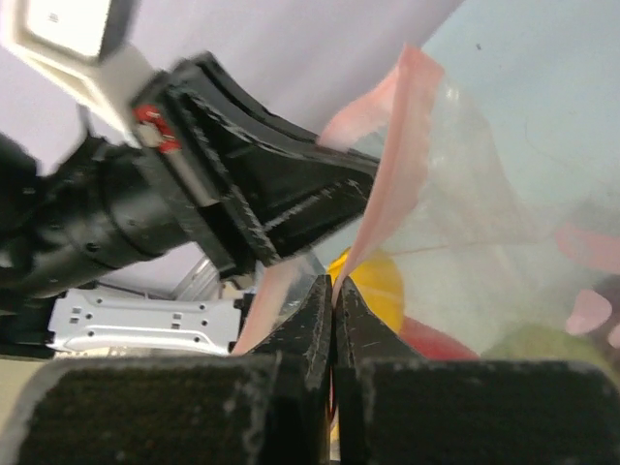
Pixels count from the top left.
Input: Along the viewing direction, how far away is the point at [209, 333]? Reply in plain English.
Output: 447 millimeters or so.
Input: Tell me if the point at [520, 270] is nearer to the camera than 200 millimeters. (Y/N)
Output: N
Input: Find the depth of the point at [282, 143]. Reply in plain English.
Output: That's 194 millimeters.
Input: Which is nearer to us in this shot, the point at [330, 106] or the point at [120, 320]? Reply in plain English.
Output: The point at [120, 320] is nearer.
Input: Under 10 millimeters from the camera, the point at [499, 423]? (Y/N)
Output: N
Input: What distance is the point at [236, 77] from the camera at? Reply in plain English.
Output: It's about 612 millimeters away.
